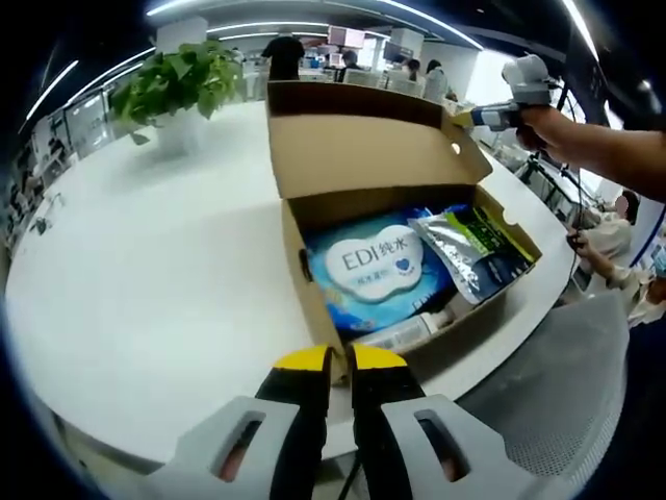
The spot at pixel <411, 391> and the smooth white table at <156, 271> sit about 309 millimetres from each other.
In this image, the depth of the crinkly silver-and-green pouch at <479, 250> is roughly 216 millimetres.
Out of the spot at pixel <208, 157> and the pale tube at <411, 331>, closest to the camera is the pale tube at <411, 331>.
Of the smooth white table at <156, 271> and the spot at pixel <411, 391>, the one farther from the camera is the smooth white table at <156, 271>.
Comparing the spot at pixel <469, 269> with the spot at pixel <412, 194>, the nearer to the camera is the spot at pixel <469, 269>.
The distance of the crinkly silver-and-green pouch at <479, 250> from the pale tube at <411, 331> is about 122 millimetres.
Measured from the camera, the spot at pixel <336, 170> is 221 millimetres away.
